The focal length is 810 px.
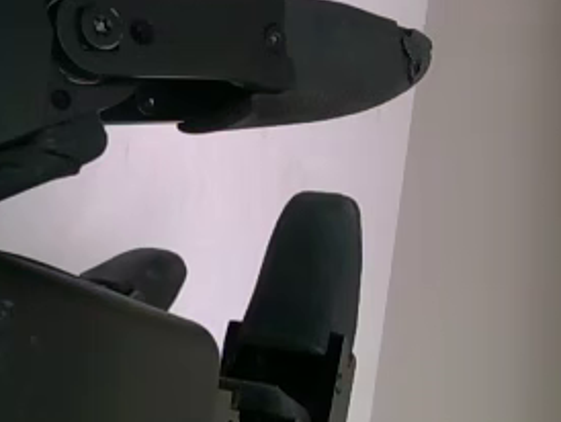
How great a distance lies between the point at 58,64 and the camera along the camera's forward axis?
8.4 centimetres

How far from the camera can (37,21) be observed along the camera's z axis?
0.270ft

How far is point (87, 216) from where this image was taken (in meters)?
0.297

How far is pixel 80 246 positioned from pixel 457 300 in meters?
0.380

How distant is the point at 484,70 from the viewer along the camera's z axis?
65.2 centimetres

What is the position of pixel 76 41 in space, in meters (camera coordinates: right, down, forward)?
(-0.022, -0.018, 0.083)

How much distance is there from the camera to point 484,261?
61.7cm

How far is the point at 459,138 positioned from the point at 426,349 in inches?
6.37

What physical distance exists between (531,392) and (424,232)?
0.130 m

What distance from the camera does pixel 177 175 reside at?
35.3cm

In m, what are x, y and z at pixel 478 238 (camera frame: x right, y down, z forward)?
(0.142, 0.019, 0.623)

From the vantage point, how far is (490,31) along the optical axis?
2.164ft

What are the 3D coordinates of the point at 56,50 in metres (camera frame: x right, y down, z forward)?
(-0.024, -0.017, 0.083)

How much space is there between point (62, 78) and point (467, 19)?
62.4 cm

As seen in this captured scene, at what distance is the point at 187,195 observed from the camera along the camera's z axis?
36.3cm

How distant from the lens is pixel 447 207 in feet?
2.078
